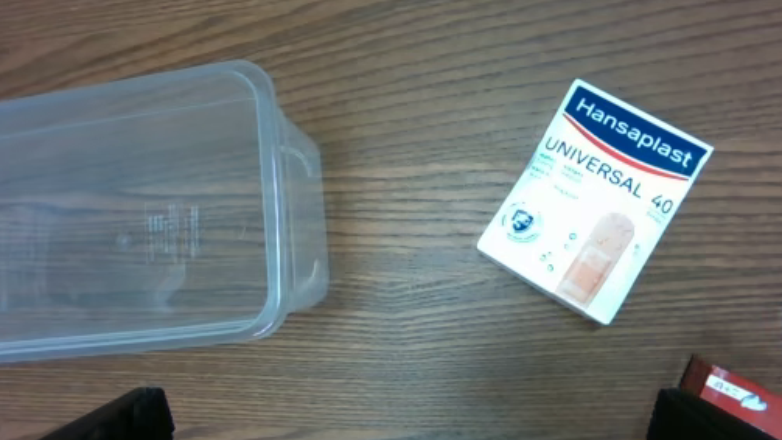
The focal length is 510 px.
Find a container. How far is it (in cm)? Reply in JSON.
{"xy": [118, 202], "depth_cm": 35.9}
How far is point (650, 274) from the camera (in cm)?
28.8
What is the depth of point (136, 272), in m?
0.35
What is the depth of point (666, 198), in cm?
25.5
